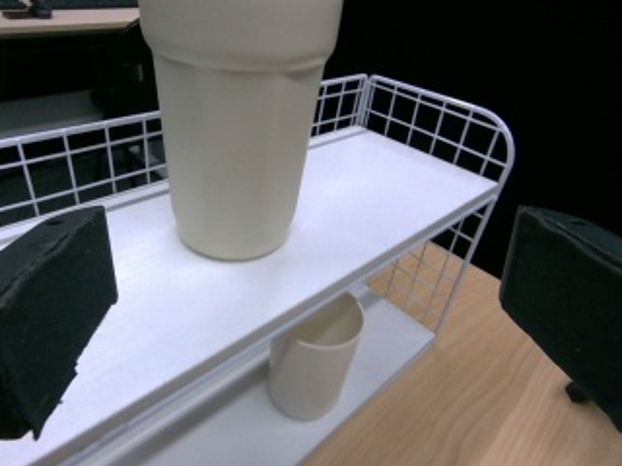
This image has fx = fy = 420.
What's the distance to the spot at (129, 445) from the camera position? 314 mm
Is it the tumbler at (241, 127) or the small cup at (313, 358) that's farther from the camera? The small cup
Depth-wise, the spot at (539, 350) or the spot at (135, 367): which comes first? The spot at (135, 367)
